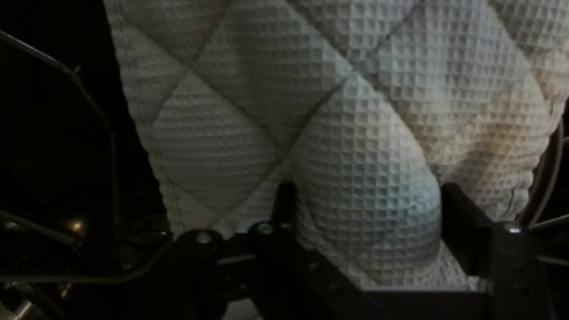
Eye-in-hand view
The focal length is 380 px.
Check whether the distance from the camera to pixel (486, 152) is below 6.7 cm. no
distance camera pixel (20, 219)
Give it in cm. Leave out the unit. 22.1
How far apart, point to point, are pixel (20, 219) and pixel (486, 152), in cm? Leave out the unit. 24.6
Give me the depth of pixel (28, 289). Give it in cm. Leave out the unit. 28.7
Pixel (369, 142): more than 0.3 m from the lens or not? no
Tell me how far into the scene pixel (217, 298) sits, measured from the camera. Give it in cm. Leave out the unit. 11.5
